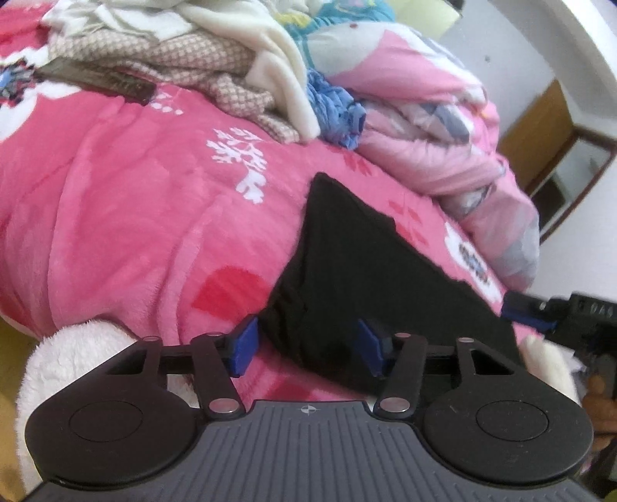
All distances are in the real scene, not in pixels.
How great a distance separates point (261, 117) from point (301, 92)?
0.254 ft

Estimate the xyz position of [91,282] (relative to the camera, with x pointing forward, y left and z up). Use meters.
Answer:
(0.119, 0.114, -0.014)

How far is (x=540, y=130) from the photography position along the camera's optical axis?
71.51 inches

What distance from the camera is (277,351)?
0.526 ft

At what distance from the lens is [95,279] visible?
0.395 ft

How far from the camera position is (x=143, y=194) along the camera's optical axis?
165 mm

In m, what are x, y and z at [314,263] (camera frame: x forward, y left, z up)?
(0.229, -0.004, -0.007)

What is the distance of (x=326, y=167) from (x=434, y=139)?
420 mm

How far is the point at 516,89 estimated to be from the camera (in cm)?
186.1

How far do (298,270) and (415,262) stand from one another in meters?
0.21

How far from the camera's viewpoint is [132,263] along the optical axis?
136 mm

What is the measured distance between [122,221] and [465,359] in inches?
7.15

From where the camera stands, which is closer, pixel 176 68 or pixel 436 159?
pixel 176 68

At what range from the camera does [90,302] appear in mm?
117

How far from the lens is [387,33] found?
503 mm

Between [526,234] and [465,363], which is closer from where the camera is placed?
[465,363]

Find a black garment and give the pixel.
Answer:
(366, 270)

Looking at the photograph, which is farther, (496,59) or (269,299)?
(496,59)

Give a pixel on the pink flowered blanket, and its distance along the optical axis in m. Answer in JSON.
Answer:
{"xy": [135, 212], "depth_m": 0.153}
